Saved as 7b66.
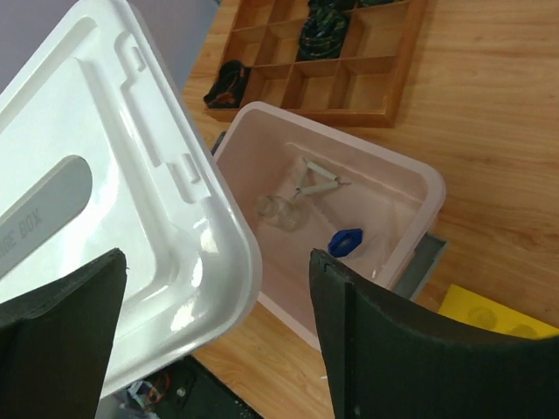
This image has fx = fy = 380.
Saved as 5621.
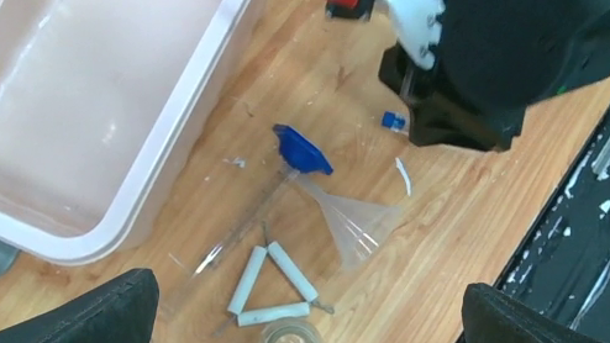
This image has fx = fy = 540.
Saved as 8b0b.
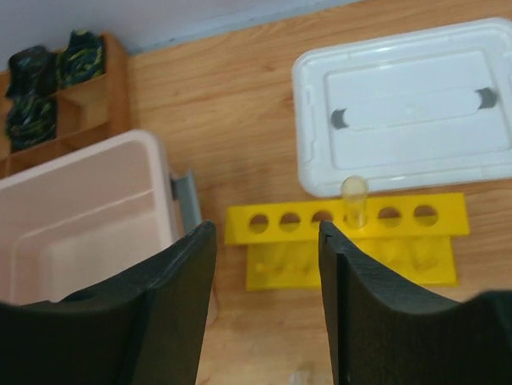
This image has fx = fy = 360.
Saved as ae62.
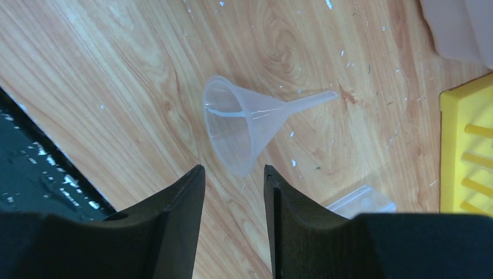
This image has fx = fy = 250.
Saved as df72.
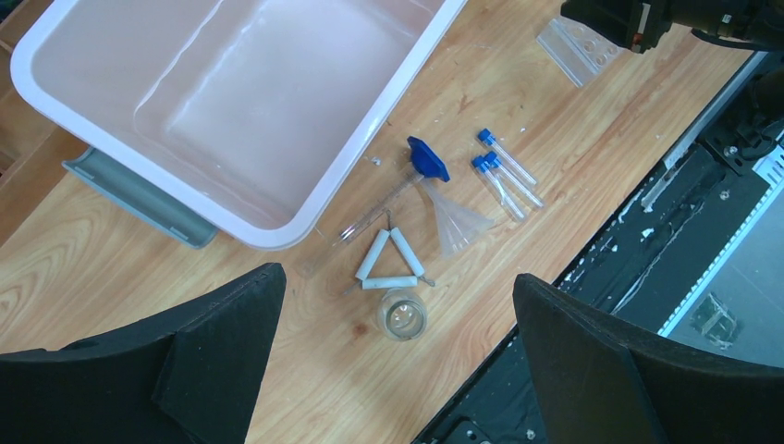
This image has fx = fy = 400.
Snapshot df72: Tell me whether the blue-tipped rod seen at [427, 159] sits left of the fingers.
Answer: No.
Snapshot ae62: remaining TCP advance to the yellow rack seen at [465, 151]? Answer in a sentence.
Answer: The approach-axis offset between the TCP and the yellow rack seen at [465, 151] is 7.0 centimeters.
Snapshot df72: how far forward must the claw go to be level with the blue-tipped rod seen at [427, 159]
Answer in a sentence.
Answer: Moving straight along its axis, the tool tip reaches the level of the blue-tipped rod seen at [427, 159] after 20.9 centimeters.
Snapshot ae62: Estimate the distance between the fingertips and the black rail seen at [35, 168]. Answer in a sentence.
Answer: The distance from the fingertips to the black rail seen at [35, 168] is 13.1 centimeters.
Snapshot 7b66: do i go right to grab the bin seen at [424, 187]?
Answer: Yes.
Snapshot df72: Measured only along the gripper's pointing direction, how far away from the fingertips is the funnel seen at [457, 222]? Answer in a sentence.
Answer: Along where the gripper points, the separation between its tips and the funnel seen at [457, 222] is 19.2 centimeters.
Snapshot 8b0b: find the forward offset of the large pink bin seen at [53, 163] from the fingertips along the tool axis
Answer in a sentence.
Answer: The axial distance from the jaws to the large pink bin seen at [53, 163] is 17.7 centimeters.
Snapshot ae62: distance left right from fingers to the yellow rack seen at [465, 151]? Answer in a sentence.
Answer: The side-to-side move that centers the gripper on the yellow rack seen at [465, 151] is 22.7 centimeters right.
